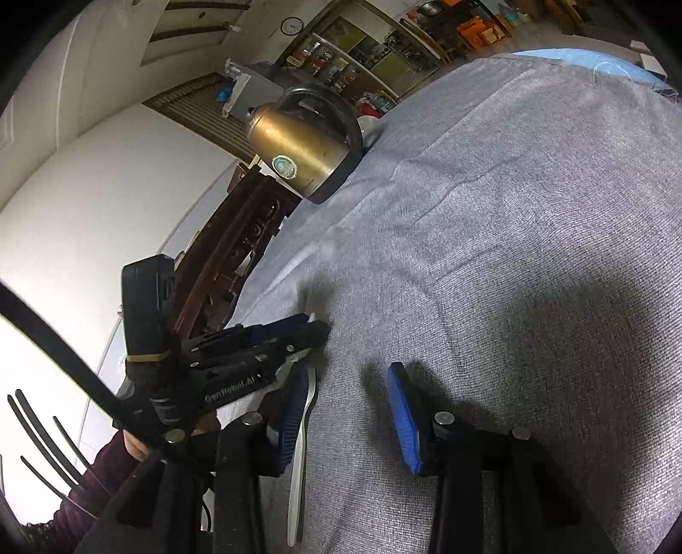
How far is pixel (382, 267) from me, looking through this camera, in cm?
19 cm.
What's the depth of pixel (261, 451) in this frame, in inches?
3 in.
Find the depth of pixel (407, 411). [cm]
8 cm.
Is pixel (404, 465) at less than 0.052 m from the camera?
No.
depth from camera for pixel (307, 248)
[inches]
14 in.
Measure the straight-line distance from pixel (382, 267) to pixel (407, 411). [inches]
5 in.
